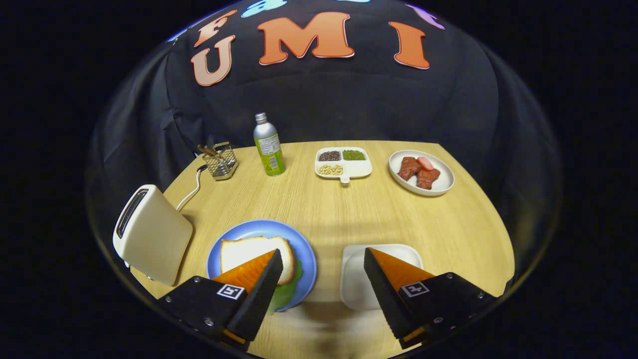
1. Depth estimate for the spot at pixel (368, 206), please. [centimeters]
35.4 cm
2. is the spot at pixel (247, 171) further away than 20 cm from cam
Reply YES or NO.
YES
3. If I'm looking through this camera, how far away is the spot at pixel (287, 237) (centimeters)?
28.0 cm
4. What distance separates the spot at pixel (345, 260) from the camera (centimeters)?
24.4 cm
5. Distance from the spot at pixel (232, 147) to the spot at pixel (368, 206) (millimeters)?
781 mm
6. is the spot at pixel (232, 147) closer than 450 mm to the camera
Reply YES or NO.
NO
